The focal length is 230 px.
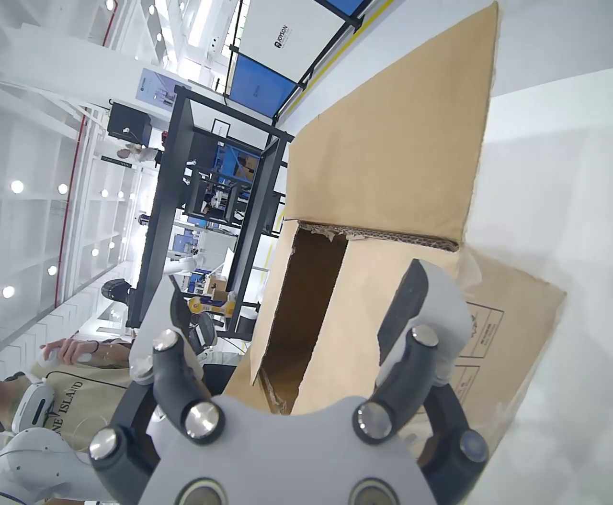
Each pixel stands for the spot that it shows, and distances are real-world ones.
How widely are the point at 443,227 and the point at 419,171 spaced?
0.038m

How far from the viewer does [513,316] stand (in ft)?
0.480

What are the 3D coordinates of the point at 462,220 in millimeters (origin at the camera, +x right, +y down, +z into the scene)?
(79, -16, 111)

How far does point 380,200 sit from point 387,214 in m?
0.013

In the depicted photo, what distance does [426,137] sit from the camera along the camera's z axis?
13.1 centimetres

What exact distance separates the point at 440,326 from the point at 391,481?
0.042m

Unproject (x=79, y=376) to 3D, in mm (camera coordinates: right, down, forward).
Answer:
(-769, 421, 749)

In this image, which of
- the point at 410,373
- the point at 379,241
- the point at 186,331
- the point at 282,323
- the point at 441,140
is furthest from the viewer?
the point at 282,323

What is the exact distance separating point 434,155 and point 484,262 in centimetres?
6.5

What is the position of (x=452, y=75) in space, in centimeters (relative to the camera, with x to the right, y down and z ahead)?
(8.0, -9.6, 11.6)

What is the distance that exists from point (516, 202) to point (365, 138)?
0.576 feet

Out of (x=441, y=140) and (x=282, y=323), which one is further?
(x=282, y=323)

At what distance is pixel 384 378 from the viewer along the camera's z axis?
67 millimetres

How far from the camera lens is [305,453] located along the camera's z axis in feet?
0.183

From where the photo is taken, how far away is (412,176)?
14.0 centimetres

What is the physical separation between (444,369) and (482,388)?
0.128 m

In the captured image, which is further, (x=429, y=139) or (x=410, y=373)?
(x=429, y=139)

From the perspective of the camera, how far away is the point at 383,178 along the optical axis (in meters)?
0.164

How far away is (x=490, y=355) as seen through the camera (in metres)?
0.147

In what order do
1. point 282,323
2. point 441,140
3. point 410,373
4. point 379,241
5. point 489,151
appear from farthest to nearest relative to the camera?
point 282,323
point 489,151
point 379,241
point 441,140
point 410,373

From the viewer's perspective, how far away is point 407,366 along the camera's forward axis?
64 millimetres

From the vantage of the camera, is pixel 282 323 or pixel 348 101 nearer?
pixel 348 101

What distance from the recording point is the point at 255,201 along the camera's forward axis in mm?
1021
